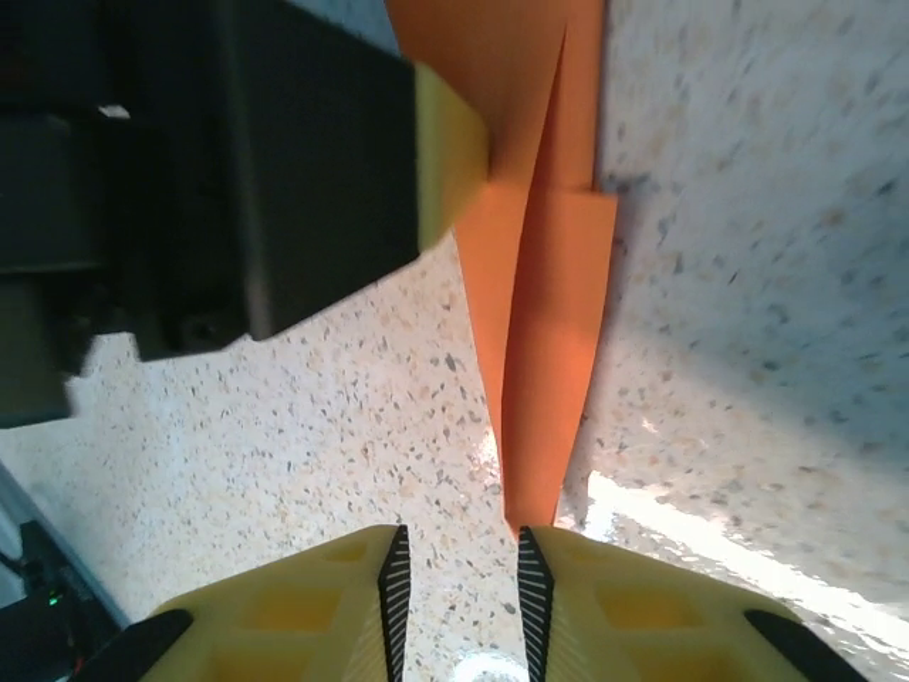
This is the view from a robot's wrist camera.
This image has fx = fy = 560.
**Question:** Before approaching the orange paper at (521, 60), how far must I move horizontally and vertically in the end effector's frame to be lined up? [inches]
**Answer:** right by 0.5 in, then up by 3.0 in

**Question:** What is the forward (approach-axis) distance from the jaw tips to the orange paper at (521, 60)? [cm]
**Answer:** 7.9 cm

